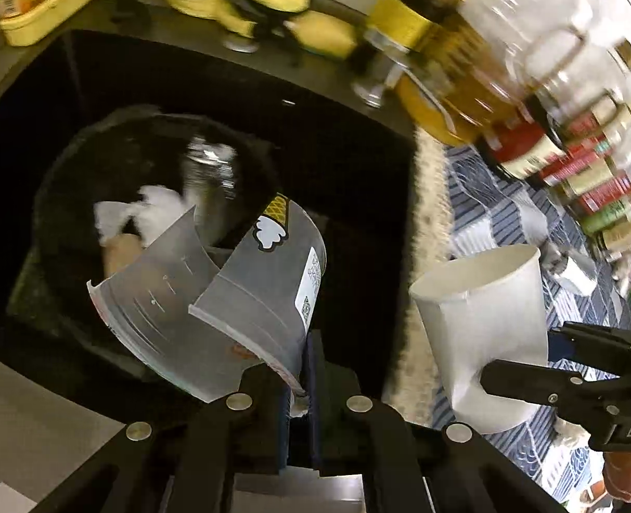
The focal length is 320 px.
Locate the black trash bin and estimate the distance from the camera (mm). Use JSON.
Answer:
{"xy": [55, 184], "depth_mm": 215}

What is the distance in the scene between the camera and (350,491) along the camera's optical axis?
6.89 inches

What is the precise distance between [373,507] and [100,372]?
0.209 meters

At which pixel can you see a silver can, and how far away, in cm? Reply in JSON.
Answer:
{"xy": [575, 271], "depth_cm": 30.8}

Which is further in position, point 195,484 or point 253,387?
point 253,387

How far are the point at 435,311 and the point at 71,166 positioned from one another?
31.6cm

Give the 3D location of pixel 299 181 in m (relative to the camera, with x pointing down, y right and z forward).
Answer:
(-0.089, -0.018, 0.378)

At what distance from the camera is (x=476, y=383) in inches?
5.48

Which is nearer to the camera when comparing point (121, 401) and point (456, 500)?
point (456, 500)

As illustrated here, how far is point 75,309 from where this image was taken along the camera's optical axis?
19.3 centimetres

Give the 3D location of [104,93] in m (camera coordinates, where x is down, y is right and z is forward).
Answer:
(-0.195, -0.247, 0.284)

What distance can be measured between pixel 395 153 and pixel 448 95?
0.085 meters

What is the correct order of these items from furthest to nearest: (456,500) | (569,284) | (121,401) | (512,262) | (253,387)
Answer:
(569,284) > (121,401) > (512,262) > (253,387) > (456,500)

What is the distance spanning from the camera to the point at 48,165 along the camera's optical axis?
27.9cm

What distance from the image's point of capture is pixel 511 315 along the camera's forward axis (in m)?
0.123

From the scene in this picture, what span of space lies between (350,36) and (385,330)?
302 mm

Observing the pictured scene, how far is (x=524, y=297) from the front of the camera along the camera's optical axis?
4.79 inches

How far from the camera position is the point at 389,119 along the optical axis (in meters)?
0.301

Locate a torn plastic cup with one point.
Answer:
(216, 298)

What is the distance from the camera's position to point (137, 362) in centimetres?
19.1
